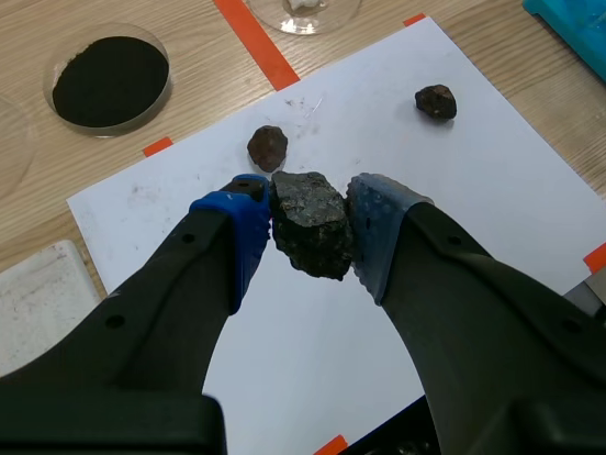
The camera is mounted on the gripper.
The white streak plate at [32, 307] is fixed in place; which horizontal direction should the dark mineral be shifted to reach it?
Left
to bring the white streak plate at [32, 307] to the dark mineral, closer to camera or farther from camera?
Closer
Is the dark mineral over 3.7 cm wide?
No
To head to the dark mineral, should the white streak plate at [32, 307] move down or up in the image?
Up
